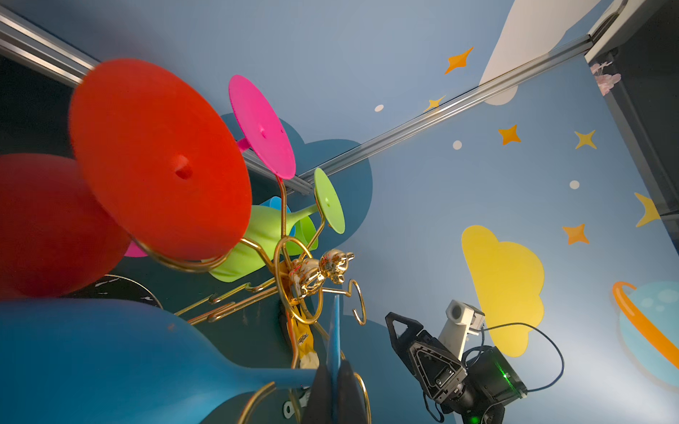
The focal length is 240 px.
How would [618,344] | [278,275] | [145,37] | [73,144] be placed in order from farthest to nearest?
[618,344]
[145,37]
[278,275]
[73,144]

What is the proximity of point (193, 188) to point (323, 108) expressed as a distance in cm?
54.6

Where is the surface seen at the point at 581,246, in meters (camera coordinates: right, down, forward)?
(0.625, 0.084, 0.647)

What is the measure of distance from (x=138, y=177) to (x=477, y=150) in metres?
0.830

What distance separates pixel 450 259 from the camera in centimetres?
73.7

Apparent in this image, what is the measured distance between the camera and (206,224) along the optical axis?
0.099 metres

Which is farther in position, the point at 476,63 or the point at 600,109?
the point at 600,109

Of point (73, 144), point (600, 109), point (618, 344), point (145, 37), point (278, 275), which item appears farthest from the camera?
point (600, 109)

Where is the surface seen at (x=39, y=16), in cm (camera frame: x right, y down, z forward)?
(-33.8, -20.6, 28.6)

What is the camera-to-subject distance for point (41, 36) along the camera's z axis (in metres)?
0.276

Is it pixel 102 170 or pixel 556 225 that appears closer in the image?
pixel 102 170

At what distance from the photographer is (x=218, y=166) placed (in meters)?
0.114

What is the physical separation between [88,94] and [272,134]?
127 mm

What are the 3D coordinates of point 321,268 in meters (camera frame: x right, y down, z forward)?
(-0.014, 0.041, 0.181)

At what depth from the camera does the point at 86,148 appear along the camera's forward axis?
6.9 cm

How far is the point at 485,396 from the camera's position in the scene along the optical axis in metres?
0.376

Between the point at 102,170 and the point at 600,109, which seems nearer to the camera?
the point at 102,170

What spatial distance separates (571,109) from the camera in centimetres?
68.9

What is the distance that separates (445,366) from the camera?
33.8 cm

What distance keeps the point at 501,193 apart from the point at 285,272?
73.9 cm

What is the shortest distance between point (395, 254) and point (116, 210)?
2.526ft

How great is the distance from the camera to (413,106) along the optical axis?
28.31 inches

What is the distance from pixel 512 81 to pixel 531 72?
0.045m
